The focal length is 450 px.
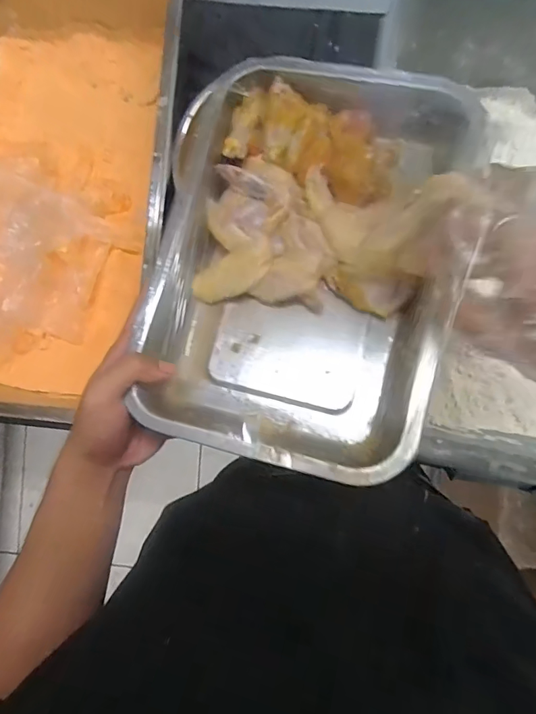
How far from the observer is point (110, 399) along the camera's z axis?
0.317 meters

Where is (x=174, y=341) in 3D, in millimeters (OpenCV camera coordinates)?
(-71, -12, 344)

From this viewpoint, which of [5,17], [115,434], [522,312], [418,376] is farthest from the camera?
[5,17]

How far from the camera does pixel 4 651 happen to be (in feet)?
1.068

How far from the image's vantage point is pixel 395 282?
1.116ft

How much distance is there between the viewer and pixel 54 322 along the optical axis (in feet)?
1.915

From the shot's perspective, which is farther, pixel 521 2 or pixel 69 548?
pixel 521 2

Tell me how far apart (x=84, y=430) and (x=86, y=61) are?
562 millimetres

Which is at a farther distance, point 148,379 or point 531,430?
point 531,430

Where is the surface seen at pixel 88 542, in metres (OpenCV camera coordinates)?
(-0.139, 0.143, 0.352)

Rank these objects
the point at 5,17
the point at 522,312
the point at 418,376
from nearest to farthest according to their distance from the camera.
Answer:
the point at 522,312
the point at 418,376
the point at 5,17

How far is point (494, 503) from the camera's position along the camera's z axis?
0.848 meters

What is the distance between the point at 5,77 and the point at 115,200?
0.236 m

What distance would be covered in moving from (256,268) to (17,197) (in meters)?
0.368

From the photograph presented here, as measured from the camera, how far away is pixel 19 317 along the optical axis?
554 millimetres

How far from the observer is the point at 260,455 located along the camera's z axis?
0.310m

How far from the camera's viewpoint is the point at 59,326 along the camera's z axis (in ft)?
1.930

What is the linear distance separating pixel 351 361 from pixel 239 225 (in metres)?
0.142

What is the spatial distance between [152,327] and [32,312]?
30.8 cm

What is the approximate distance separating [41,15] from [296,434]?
28.44 inches

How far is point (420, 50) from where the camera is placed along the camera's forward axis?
0.506 m

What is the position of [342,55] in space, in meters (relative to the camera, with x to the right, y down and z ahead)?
(0.101, -0.408, 0.616)

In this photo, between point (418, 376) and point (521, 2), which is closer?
point (418, 376)
